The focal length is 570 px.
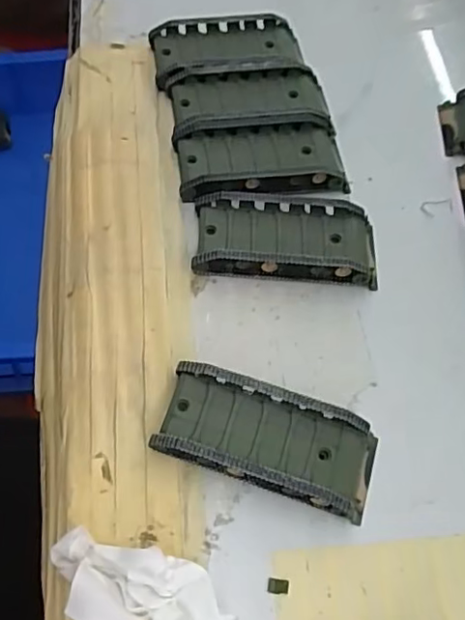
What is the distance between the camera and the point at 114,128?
0.343m

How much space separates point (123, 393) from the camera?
0.853 feet

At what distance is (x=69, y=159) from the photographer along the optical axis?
33.8 centimetres

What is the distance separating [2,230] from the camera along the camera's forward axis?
2.001ft

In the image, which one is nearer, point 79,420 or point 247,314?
point 79,420

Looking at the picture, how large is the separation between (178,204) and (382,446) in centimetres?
16.8

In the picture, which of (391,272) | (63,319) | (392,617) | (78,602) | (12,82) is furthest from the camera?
(12,82)

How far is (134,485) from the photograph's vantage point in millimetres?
245

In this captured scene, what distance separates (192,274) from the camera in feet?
1.002

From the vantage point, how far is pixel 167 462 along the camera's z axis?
0.253 metres

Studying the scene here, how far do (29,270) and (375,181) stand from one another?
0.385 m

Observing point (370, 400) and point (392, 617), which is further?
point (370, 400)

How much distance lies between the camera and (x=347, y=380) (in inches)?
11.35

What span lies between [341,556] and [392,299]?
13.8cm

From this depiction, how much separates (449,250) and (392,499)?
0.493 ft

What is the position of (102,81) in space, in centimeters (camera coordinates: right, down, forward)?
(-8.3, -14.2, 37.1)

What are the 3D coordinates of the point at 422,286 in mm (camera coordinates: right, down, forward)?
(100, -11, 326)

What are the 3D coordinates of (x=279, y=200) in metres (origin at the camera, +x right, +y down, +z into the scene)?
(0.024, -0.057, 0.320)

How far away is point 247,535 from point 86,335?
0.120 m

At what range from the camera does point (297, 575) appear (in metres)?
0.238

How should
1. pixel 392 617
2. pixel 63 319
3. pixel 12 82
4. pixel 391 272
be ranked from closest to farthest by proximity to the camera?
pixel 392 617 → pixel 63 319 → pixel 391 272 → pixel 12 82

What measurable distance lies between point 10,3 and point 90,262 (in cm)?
62.9

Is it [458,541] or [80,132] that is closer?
[458,541]
